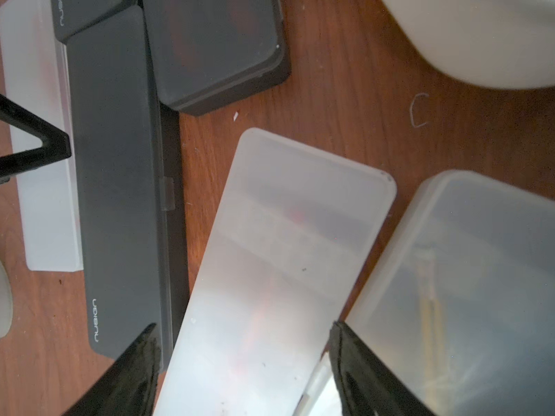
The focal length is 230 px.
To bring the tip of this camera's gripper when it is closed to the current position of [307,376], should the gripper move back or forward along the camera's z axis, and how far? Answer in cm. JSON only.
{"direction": "forward", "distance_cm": 1.8}

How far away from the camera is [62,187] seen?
0.531 ft

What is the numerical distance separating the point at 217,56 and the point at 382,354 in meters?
0.144

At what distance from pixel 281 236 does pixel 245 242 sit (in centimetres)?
1.9

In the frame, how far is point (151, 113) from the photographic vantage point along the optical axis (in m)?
0.124

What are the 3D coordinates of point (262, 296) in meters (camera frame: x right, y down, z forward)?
(-0.008, 0.041, 0.115)

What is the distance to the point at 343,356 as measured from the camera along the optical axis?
0.310 feet

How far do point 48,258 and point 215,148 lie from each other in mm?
168

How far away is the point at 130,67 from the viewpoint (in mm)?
124

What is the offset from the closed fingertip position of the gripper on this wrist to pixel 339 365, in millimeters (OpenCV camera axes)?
(36, 10, 4)

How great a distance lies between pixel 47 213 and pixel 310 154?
21.2cm

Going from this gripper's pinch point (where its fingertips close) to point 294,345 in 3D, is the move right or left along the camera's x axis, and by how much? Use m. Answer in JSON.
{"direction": "right", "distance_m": 0.019}

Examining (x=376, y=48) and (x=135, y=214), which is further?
(x=135, y=214)

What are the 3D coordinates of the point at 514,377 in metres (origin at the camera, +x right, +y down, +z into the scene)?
(0.081, 0.055, 0.094)

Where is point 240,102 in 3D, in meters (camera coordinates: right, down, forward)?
(-0.022, -0.056, 0.131)

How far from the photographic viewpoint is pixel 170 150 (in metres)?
0.133

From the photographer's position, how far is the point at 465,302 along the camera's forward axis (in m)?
0.096

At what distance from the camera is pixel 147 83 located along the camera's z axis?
0.402 ft

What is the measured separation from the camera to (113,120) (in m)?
0.131

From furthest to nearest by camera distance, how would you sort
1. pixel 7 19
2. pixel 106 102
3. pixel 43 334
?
1. pixel 43 334
2. pixel 7 19
3. pixel 106 102

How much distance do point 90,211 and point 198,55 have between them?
0.378 feet

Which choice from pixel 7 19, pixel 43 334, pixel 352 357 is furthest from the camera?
pixel 43 334

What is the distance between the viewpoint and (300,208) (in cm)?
10.7

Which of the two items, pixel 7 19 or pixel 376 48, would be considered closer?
pixel 376 48

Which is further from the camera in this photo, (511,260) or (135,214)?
(135,214)

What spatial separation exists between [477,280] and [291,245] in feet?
0.221

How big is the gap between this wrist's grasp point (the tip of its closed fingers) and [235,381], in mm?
48
